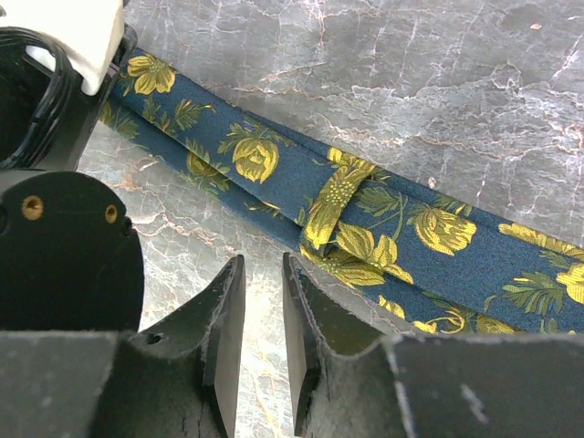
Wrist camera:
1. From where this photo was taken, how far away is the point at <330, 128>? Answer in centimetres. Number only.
19.9
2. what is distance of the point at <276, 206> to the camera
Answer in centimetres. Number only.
18.6
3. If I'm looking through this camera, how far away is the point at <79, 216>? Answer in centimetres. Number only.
7.4
